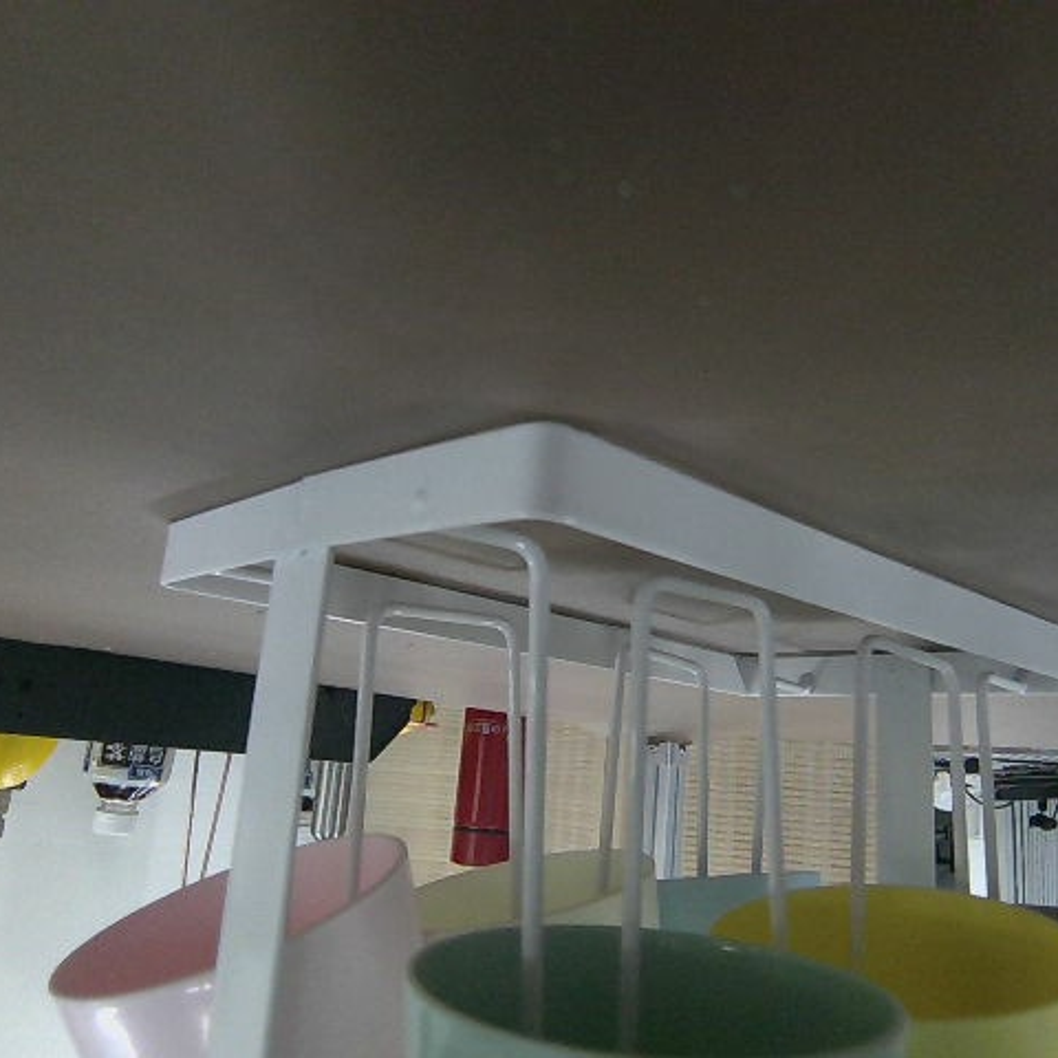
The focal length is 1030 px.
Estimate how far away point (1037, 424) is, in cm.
13.6
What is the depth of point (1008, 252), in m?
0.095
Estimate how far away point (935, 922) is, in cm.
23.3
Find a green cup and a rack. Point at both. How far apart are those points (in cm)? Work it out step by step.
Green cup: at (715, 997), depth ≈ 17.9 cm
Rack: at (406, 527), depth ≈ 16.3 cm
Offset across the image ≈ 9.7 cm
Depth offset = 17.9 - 16.3 = 1.6 cm
Distance = √(offset across the image² + depth offset²) = √(9.7² + 1.6²) = 9.8 cm
